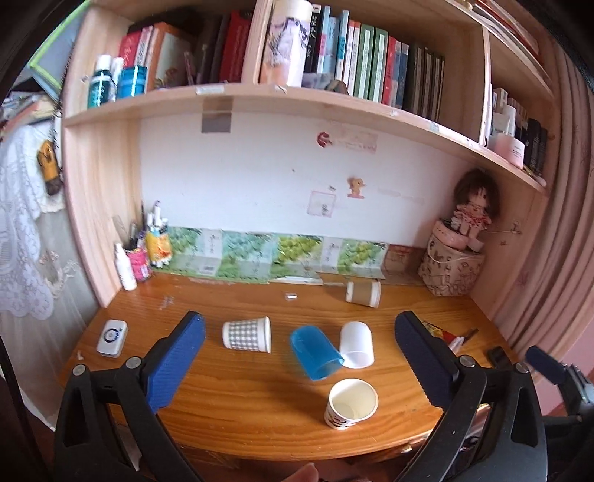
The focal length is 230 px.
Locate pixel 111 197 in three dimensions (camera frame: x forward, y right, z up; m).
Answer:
(0.429, -0.471, 0.126)

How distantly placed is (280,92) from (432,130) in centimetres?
23.0

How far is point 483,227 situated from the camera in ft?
1.828

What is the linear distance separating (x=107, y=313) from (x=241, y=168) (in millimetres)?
528

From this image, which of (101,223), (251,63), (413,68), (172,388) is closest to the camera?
(172,388)

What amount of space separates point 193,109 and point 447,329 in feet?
2.824

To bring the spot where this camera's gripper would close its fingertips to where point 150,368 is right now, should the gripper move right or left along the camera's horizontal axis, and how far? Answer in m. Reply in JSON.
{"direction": "left", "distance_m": 0.054}

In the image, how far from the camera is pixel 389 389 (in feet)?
1.182

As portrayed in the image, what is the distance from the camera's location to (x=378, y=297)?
54.2 centimetres

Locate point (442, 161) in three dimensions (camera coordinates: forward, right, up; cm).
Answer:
(57.9, 45.9, 27.3)

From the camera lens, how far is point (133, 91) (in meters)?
0.285

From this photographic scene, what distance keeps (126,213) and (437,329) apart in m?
0.852

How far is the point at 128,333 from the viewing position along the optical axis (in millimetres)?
382

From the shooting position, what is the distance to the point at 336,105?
10.59 inches

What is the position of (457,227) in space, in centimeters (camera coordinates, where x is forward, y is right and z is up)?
(61.0, 51.9, 6.6)

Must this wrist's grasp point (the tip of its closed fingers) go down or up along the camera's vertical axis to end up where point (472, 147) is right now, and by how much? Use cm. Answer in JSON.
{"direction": "up", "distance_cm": 20.8}

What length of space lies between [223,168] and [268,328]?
42.8 centimetres

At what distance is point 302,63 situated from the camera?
0.261 meters

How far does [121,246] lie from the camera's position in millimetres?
464

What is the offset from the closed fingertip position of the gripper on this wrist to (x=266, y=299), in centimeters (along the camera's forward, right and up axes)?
(43.6, -7.9, -9.8)

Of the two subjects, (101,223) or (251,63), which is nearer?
(251,63)

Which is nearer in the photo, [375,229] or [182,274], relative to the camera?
[182,274]

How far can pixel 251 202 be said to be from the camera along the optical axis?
62.7cm

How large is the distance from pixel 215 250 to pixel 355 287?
17.12 inches

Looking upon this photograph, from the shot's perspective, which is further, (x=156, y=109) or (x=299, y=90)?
(x=156, y=109)

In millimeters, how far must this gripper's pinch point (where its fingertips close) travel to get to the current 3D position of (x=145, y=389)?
94

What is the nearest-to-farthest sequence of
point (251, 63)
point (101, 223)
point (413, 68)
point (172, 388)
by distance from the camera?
point (172, 388) < point (251, 63) < point (413, 68) < point (101, 223)
